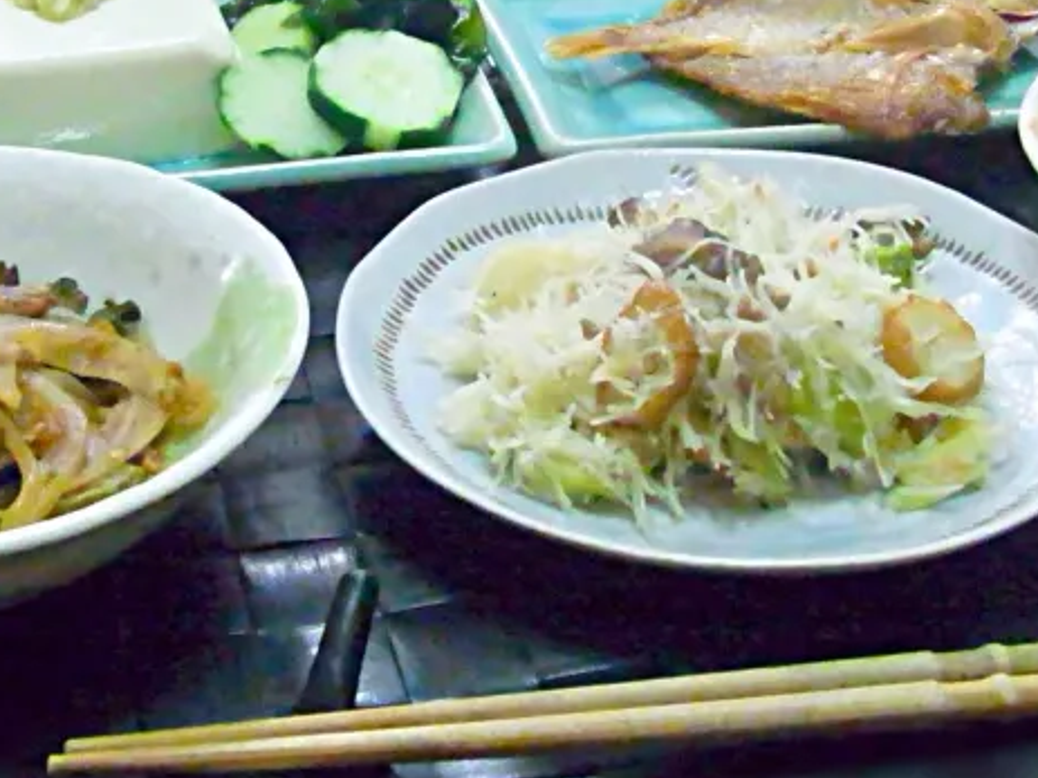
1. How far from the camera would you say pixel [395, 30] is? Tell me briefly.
70.3 cm from the camera.
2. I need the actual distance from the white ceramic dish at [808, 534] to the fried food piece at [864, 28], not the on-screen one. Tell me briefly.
~19.6 cm
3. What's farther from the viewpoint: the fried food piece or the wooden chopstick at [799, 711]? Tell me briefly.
The fried food piece is the more distant one.
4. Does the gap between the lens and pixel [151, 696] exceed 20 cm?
Yep
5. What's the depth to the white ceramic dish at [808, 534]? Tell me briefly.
Somewhere near 57.2 cm.
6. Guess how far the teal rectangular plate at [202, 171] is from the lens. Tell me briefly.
About 65.7 cm from the camera.
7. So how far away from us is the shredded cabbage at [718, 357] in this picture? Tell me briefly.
About 58.7 cm from the camera.
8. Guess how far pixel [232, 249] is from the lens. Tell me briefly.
Looks like 59.5 cm.
